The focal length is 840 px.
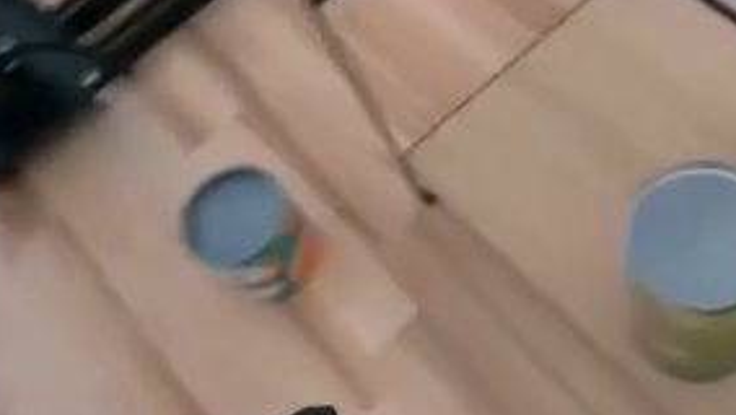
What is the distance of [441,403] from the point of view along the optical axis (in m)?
0.476

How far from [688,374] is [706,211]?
0.094m

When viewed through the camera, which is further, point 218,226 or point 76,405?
point 76,405

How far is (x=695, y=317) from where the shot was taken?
321mm

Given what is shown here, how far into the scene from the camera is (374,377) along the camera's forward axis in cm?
49.9

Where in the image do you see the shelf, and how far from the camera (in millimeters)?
(579, 107), 488 millimeters

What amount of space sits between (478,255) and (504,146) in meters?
0.069

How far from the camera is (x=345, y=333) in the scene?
0.518 m

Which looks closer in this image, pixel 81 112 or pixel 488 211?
pixel 488 211

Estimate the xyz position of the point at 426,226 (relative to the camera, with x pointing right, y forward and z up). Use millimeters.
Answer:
(38, 535, -12)

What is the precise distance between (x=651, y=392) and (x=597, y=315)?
0.165 ft

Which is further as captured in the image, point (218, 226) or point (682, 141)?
point (218, 226)

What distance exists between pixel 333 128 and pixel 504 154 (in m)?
0.148

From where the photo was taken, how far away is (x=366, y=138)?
0.583m

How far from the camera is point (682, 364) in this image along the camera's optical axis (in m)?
0.374

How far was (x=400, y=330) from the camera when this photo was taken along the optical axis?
0.507 meters

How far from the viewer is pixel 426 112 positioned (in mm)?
577

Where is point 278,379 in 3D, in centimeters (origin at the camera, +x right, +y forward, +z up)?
(-5.1, 51.9, -10.3)
